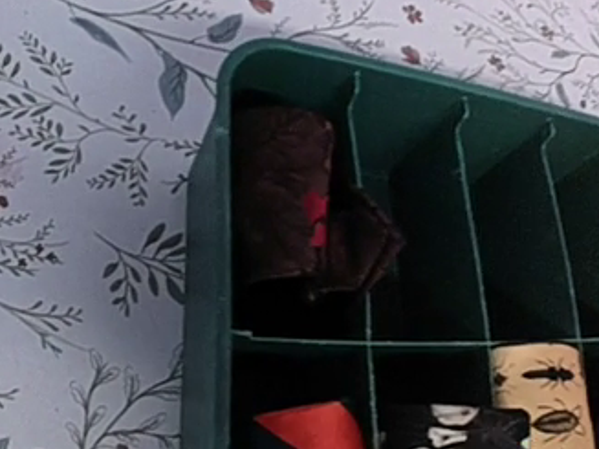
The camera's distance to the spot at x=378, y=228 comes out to 23.2 cm.
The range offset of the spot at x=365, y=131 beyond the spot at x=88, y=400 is 5.6 cm.
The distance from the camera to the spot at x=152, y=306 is 27.2 cm.
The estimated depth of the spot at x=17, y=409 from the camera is 23.1 cm.
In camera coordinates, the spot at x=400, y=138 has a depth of 30.9 cm.
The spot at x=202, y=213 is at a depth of 24.1 cm.
